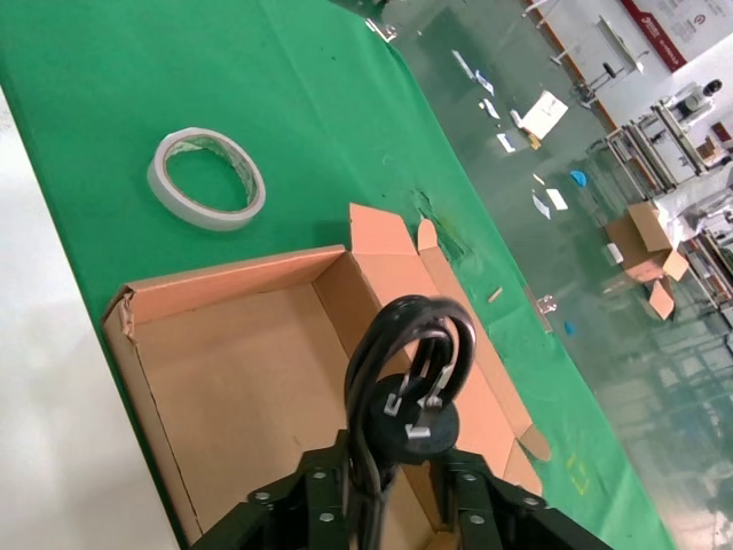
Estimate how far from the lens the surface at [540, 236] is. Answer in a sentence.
The distance between the camera and the surface at [540, 236] comes out to 3221mm.
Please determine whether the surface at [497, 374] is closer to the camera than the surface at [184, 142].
No
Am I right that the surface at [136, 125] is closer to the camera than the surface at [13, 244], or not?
No
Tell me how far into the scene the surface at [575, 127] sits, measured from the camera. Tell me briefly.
The surface at [575, 127] sits 5443mm from the camera.
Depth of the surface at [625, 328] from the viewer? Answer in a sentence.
Relative to the camera, the surface at [625, 328] sits at a depth of 3579mm.
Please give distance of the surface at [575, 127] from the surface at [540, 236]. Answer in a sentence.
The surface at [540, 236] lies at a distance from the surface at [575, 127] of about 2994mm.
